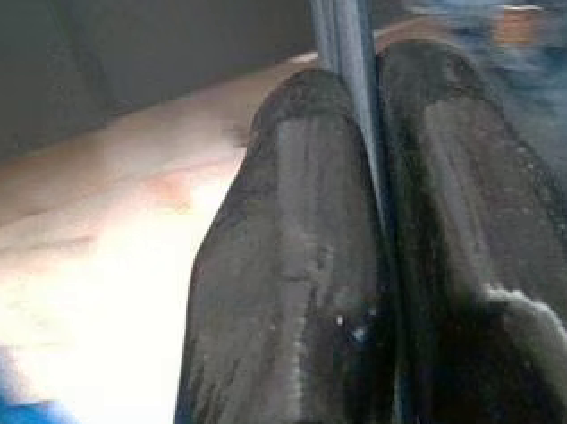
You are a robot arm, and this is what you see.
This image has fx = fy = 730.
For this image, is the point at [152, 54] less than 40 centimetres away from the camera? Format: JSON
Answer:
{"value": false}
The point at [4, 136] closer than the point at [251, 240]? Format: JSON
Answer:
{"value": false}
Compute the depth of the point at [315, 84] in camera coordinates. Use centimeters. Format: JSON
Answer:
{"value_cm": 8.2}
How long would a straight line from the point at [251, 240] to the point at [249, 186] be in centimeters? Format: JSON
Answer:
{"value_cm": 0.7}
